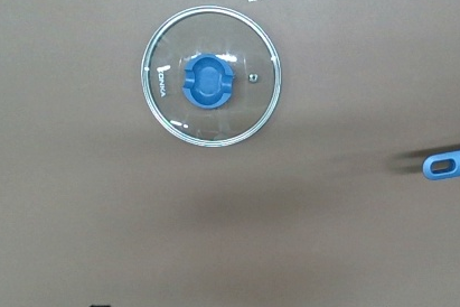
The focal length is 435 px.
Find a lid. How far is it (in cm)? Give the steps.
Location: (210, 76)
Opposite edges: (211, 6), (211, 145)
Apparent size = 145 − 6 = 139 px
Physical size ≈ 17.0 cm
Distance from the camera = focal length × physical size / apparent size = 435 × 17.0 / 139 = 53.2 cm
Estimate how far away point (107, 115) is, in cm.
54.5
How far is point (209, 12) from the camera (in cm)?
51.7
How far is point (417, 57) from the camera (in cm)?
53.8
